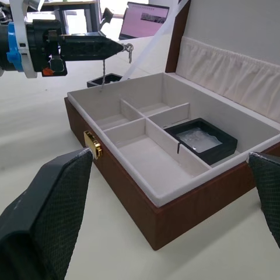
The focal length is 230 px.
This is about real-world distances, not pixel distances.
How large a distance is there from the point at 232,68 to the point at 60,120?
10.53 inches

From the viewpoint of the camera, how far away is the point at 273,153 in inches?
8.67

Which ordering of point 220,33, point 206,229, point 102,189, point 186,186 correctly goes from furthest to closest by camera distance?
1. point 220,33
2. point 102,189
3. point 206,229
4. point 186,186

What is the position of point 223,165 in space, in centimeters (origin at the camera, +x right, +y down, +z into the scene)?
(7.0, 2.2, 18.6)

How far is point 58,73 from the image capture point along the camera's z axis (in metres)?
0.270

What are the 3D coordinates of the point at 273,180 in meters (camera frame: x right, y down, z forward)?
(0.049, 0.015, 0.080)

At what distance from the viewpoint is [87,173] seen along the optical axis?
0.316 feet

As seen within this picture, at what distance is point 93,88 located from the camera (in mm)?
330

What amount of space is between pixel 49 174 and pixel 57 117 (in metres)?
0.325

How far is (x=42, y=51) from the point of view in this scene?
26.2cm

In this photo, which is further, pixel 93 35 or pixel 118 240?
pixel 93 35

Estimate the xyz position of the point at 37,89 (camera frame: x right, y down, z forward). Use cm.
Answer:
(-20.8, -10.2, 46.9)

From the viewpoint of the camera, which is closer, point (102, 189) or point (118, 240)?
point (118, 240)

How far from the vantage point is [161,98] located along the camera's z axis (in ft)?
1.267

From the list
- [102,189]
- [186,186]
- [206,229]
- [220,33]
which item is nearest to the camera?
[186,186]

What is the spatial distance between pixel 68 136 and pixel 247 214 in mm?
248

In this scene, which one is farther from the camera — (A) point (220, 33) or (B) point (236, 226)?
(A) point (220, 33)

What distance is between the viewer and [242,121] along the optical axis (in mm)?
265

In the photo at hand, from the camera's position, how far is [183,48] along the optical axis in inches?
14.38

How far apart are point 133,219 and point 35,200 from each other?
0.157 meters

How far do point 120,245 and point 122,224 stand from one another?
2.0 centimetres

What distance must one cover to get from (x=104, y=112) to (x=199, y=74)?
156 mm

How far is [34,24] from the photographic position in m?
0.255
